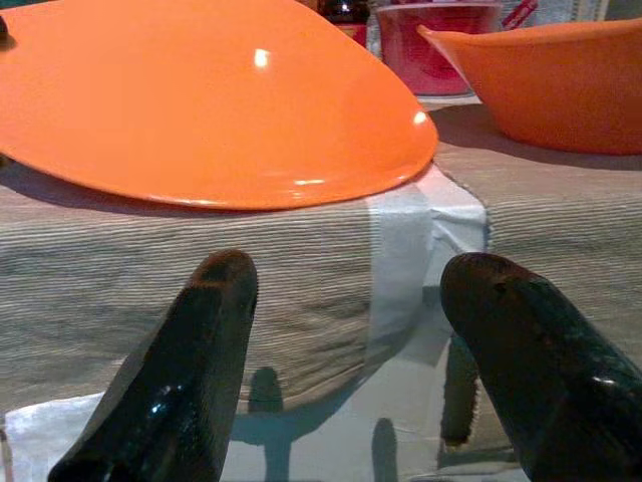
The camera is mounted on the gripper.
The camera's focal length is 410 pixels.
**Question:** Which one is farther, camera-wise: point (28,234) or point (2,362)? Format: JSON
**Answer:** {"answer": "point (2,362)"}

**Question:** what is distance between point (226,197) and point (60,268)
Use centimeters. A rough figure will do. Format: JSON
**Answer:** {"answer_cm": 7}

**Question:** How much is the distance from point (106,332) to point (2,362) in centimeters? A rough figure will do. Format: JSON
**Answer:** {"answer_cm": 5}

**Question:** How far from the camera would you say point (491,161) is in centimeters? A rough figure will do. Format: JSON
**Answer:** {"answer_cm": 20}

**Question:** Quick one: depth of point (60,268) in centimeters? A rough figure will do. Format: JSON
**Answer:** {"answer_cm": 15}

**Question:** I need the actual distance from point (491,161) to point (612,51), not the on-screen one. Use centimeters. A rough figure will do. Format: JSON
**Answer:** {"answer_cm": 6}

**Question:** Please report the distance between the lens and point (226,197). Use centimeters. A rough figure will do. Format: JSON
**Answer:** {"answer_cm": 15}

